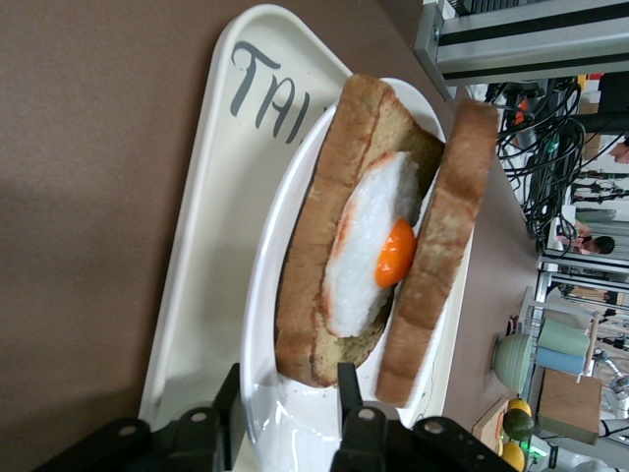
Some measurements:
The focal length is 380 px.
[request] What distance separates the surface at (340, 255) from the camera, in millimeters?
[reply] 154mm from the camera.
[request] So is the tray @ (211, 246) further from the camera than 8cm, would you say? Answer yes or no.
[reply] yes
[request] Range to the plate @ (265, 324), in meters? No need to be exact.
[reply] The camera is 0.14m from the plate @ (265, 324).
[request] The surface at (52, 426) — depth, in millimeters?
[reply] 115mm.
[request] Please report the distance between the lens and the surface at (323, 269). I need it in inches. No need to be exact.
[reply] Approximately 6in.
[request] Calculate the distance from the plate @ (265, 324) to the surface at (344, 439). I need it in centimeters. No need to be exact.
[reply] The distance is about 5cm.
